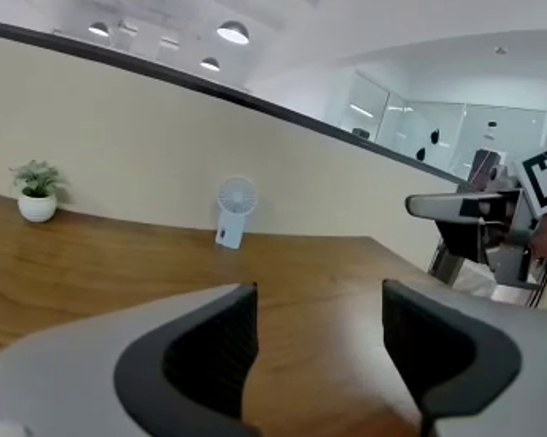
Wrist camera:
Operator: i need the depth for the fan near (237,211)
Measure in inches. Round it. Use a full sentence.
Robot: Measured from the camera, the fan near (237,211) is 17in away.
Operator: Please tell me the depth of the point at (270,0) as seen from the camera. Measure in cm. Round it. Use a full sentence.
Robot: The distance from the camera to the point at (270,0) is 313cm.
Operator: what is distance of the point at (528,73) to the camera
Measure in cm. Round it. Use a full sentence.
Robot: From the viewpoint of this photo, the point at (528,73) is 155cm away.
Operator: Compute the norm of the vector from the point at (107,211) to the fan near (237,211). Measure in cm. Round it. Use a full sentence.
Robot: The distance from the point at (107,211) to the fan near (237,211) is 24cm.
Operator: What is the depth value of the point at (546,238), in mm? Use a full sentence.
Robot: From the viewpoint of this photo, the point at (546,238) is 151mm away.
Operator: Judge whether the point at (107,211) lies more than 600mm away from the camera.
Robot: No.
